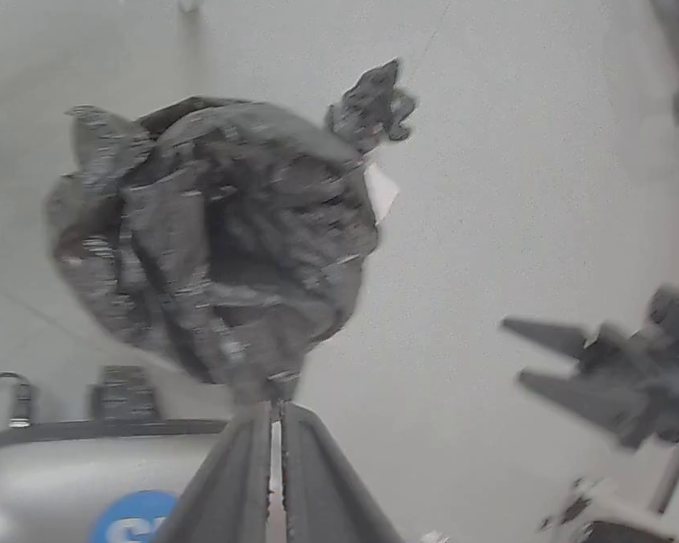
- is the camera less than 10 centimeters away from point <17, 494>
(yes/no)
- no
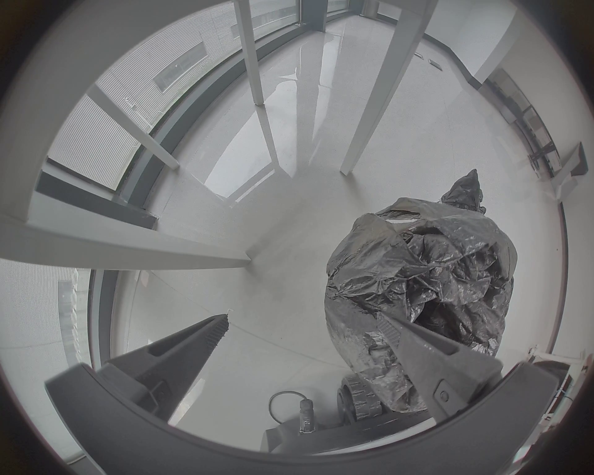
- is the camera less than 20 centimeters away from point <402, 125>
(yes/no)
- no
